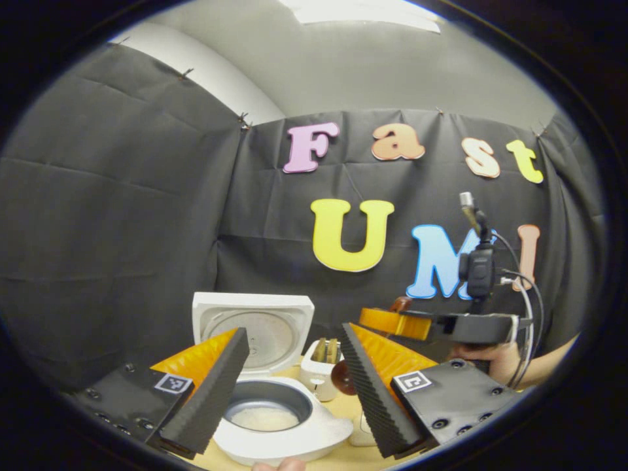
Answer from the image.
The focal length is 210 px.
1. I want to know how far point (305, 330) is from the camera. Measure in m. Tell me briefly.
Point (305, 330) sits 0.444 m from the camera.
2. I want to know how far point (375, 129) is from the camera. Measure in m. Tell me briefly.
Point (375, 129) sits 0.925 m from the camera.
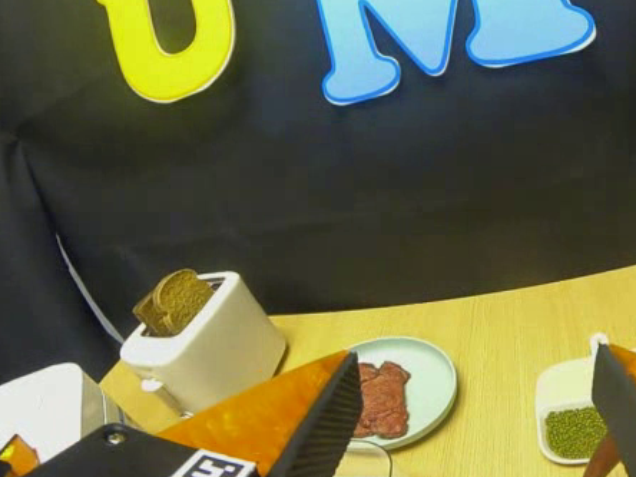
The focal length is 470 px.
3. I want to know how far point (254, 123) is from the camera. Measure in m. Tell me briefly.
Point (254, 123) sits 0.591 m from the camera.
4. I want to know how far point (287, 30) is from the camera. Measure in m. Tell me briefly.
Point (287, 30) sits 0.508 m from the camera.
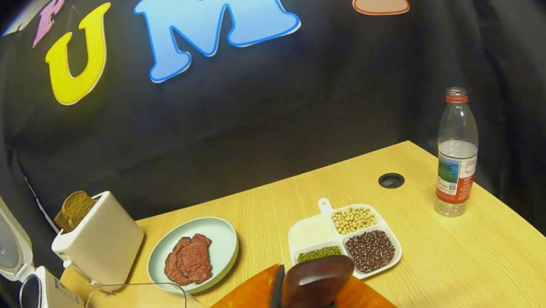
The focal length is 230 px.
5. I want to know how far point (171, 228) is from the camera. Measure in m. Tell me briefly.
Point (171, 228) sits 0.470 m from the camera.
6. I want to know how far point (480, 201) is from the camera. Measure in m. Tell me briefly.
Point (480, 201) sits 0.246 m from the camera.
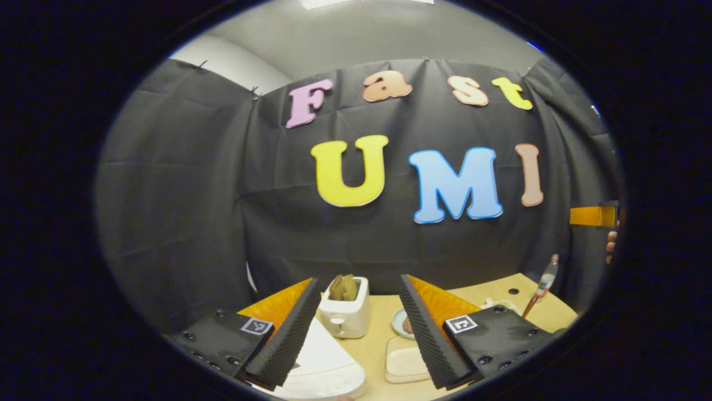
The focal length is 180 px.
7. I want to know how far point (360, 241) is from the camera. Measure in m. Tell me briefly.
Point (360, 241) sits 0.724 m from the camera.
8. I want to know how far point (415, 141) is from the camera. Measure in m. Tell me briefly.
Point (415, 141) sits 0.661 m from the camera.
